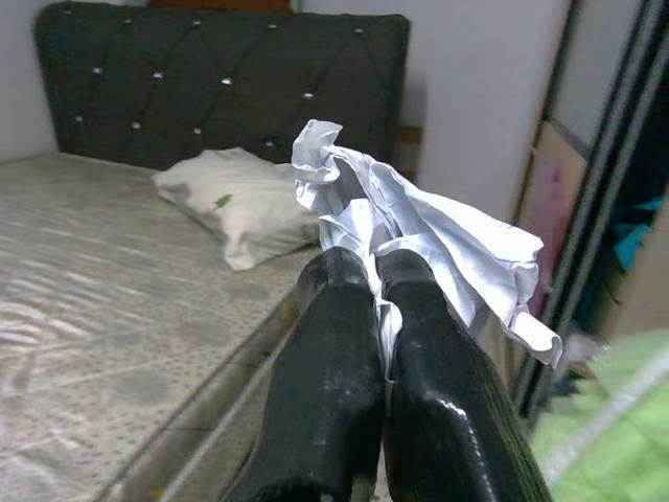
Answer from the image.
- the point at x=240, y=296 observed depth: 0.846 meters
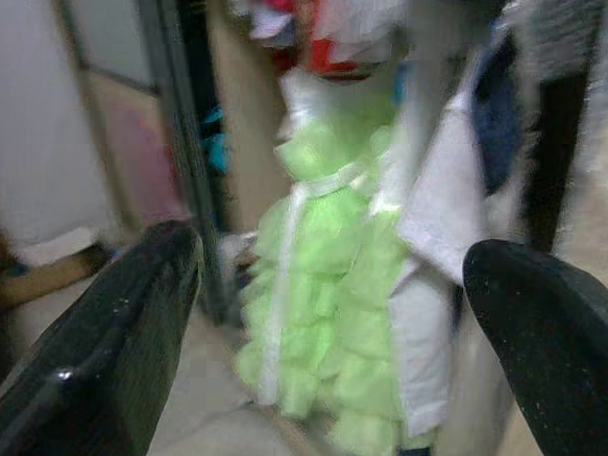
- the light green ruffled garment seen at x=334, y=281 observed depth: 0.712 meters
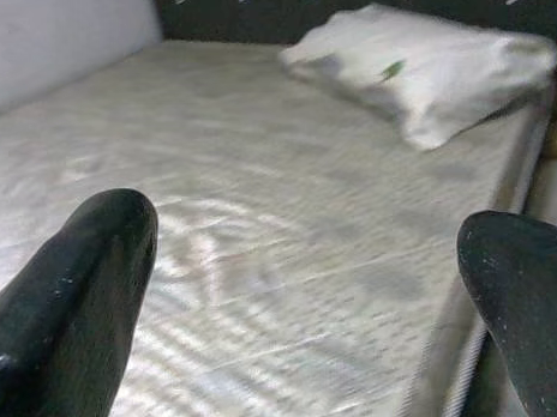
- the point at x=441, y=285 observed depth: 0.635 meters
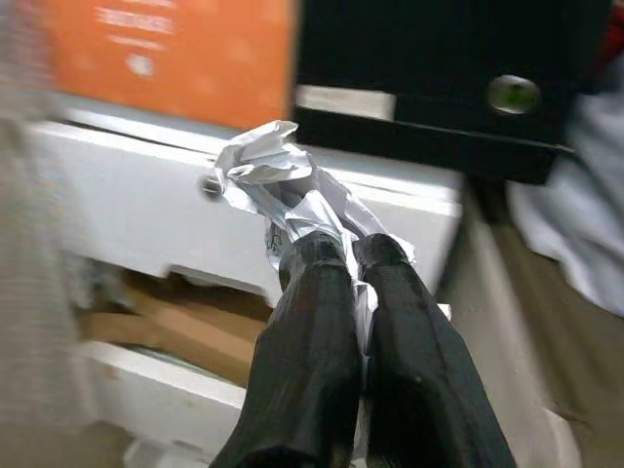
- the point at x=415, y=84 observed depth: 0.289 meters
